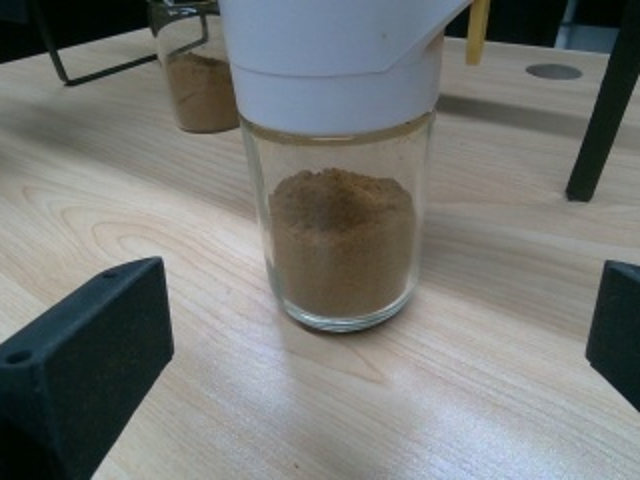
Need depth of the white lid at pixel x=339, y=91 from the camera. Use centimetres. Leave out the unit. 10.8
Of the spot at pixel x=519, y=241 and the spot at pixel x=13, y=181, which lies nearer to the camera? spot at pixel x=519, y=241
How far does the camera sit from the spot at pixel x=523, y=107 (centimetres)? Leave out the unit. 33.2
